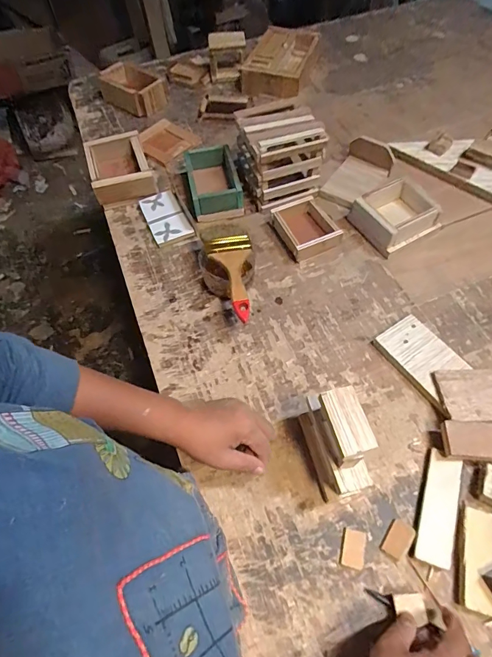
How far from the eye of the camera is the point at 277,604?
0.428m

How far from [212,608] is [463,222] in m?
0.705

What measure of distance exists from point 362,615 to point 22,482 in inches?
15.56

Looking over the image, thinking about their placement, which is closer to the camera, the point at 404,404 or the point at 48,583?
the point at 48,583

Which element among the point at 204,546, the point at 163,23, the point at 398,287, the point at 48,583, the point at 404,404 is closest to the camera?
the point at 48,583

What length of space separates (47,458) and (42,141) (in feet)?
7.676

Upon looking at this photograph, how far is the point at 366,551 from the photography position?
44.8 cm

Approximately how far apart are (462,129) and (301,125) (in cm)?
41.5

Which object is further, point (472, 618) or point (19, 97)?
point (19, 97)

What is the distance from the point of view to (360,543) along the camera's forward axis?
45.2 centimetres

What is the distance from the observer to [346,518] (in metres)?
0.467

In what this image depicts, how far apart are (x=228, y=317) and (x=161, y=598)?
414mm

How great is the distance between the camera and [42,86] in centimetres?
187.3

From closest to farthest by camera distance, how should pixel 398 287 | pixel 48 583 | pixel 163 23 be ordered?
pixel 48 583 → pixel 398 287 → pixel 163 23

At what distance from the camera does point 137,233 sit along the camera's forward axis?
72.6cm

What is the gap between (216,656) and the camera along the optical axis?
256mm

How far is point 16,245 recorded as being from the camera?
5.881 feet

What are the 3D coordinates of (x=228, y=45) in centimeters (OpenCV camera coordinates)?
(-4.2, -65.4, 90.1)

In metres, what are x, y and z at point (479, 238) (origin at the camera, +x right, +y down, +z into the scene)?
(0.405, -0.156, 0.676)

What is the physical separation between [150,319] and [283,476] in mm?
314

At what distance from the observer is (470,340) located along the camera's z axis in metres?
0.579

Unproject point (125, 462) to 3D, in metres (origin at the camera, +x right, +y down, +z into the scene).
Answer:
(-0.094, 0.104, 0.304)

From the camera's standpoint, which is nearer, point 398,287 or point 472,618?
point 472,618
